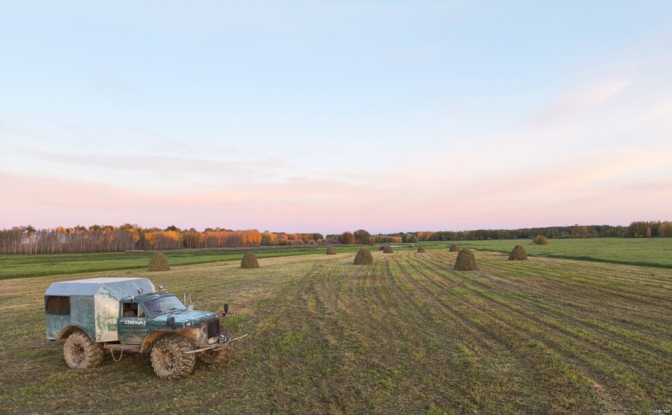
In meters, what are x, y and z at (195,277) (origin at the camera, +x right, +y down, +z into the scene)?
(-12.73, 6.29, 32.69)

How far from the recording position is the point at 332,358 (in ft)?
35.0

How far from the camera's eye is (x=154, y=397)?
27.2ft

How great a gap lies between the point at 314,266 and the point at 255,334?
2824cm

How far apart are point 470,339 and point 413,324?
258 cm

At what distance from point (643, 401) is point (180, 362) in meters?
10.4

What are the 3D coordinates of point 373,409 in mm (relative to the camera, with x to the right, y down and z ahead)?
(783, 4181, 7457)

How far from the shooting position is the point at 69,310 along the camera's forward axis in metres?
10.2

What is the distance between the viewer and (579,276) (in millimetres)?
27625

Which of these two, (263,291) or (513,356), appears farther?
(263,291)

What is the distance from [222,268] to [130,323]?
112ft

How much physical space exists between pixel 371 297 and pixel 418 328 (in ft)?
22.5

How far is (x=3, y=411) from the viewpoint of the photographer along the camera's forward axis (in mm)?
7891

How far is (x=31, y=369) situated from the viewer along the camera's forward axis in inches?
411

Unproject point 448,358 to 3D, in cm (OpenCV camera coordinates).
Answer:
(322, 432, 1034)

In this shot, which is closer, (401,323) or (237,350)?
(237,350)

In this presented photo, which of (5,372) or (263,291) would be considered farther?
(263,291)

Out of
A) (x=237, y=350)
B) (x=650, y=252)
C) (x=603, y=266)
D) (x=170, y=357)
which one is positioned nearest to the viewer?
(x=170, y=357)

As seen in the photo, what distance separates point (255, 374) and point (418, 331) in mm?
6337

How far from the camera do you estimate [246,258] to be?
136ft

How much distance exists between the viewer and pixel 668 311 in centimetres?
1562

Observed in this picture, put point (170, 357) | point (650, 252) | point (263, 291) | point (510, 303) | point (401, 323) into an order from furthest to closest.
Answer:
point (650, 252)
point (263, 291)
point (510, 303)
point (401, 323)
point (170, 357)

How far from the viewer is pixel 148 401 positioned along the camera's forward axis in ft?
26.6
